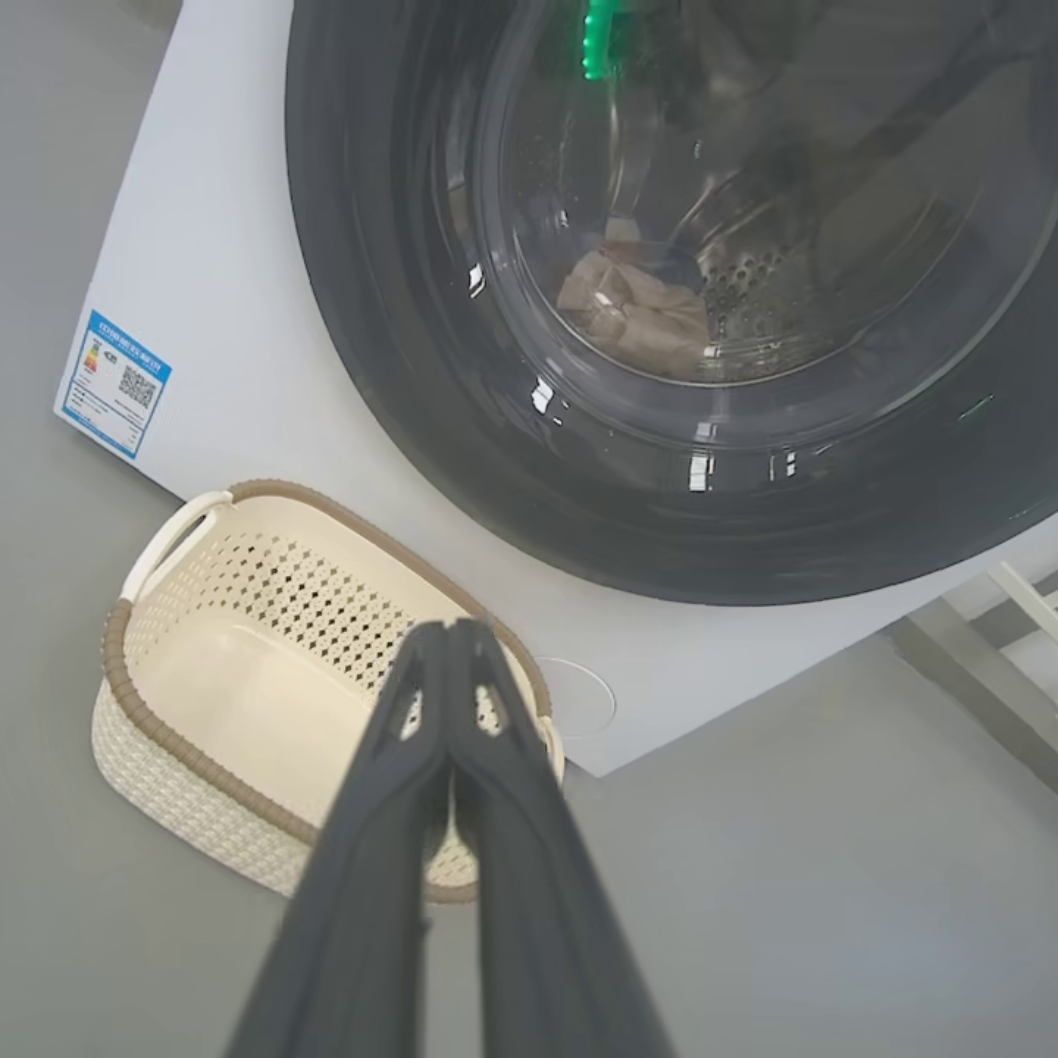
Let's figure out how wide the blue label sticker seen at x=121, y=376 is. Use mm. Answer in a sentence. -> The breadth of the blue label sticker seen at x=121, y=376 is about 71mm.
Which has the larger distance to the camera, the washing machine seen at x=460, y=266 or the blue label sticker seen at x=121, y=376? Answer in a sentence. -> Checking the washing machine seen at x=460, y=266 against the blue label sticker seen at x=121, y=376, the farther from the camera turns out to be the blue label sticker.
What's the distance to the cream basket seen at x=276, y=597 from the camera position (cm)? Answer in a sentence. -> The estimated depth of the cream basket seen at x=276, y=597 from the camera is 56.5cm.
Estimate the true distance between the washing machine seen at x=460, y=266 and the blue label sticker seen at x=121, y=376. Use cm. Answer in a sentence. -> The straight-line distance between the washing machine seen at x=460, y=266 and the blue label sticker seen at x=121, y=376 is 28.0cm.
